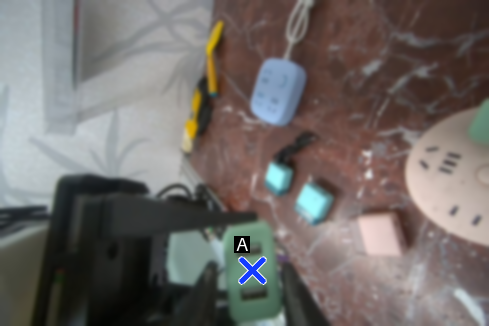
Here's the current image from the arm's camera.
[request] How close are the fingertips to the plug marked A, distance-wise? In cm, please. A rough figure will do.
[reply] 1
